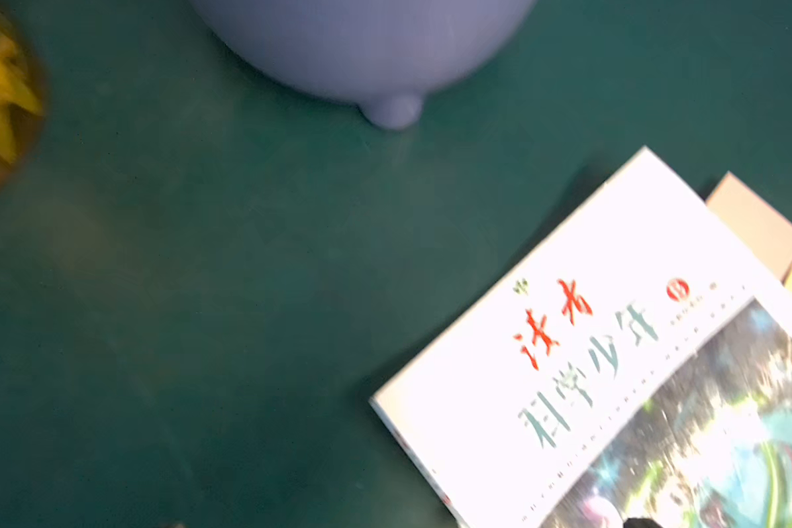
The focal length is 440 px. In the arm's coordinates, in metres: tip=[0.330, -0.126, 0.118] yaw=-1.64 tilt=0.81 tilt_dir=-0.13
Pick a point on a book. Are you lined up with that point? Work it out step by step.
Book: at (636, 381)
Spot straight below the gripper: (392, 464)
Error right in the picture: about 0.113 m
Error up in the picture: about 0.032 m
Picture right, in the arm's axes = (cos(yaw), sin(yaw)) = (cos(-1.64), sin(-1.64)) = (-0.069, -0.998)
Picture up, in the arm's axes = (-sin(yaw), cos(yaw)) = (0.998, -0.069)
Move = error right * picture right + error up * picture up = 0.113 * (-0.069, -0.998) + 0.032 * (0.998, -0.069) = (0.024, -0.115) m
New position = tip + move = (0.330, -0.126) + (0.024, -0.115) = (0.354, -0.241) m
Length of the move = sqrt(0.024^2 + (-0.115)^2) = 0.117 m
Lined up (within 0.02 m)? 0.117 >= 0.02, so no
